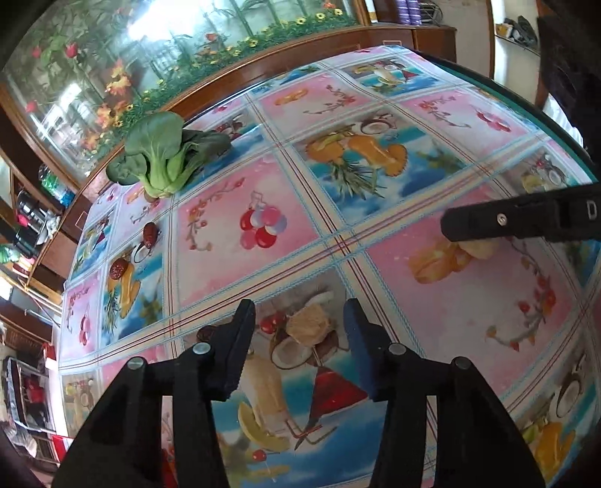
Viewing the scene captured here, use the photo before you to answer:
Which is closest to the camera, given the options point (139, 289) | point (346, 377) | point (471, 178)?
point (346, 377)

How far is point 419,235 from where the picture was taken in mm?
136

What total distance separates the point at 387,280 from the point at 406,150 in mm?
124

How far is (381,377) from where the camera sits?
0.215 feet

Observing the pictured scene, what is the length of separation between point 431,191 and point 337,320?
0.116 metres

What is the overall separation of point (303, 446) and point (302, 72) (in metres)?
0.473

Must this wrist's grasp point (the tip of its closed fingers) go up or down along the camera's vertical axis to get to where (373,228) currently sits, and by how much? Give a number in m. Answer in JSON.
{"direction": "up", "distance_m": 0.047}

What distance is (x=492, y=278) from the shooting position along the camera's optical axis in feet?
0.346

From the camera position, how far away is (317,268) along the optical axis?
0.147 m

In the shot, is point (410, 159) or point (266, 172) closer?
point (410, 159)

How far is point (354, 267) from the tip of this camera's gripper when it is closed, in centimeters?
4.3

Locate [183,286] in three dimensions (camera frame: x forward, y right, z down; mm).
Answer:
(176, -97, 33)

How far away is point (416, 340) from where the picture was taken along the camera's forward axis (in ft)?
0.351

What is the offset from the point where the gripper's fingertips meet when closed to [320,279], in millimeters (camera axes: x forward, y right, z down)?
(12, 14, -15)

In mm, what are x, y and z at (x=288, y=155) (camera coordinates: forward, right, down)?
(220, -10, -93)

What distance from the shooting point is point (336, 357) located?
0.116m

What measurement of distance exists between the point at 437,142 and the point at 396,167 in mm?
60

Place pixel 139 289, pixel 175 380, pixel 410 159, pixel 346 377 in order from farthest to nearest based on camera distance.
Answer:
1. pixel 139 289
2. pixel 410 159
3. pixel 346 377
4. pixel 175 380

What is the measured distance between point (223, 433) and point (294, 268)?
124mm

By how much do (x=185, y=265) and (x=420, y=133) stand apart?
255 millimetres

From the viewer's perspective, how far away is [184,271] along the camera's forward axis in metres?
0.184

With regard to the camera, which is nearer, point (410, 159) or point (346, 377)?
point (346, 377)

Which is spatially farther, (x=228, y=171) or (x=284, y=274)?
(x=228, y=171)

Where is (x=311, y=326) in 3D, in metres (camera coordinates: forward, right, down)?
(0.115, 0.007, 0.041)

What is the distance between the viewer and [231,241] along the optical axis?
18.3 cm

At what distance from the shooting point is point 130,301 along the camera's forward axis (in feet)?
0.624

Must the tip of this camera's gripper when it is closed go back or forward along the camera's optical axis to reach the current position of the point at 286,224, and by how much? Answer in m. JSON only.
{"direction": "forward", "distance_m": 0.043}
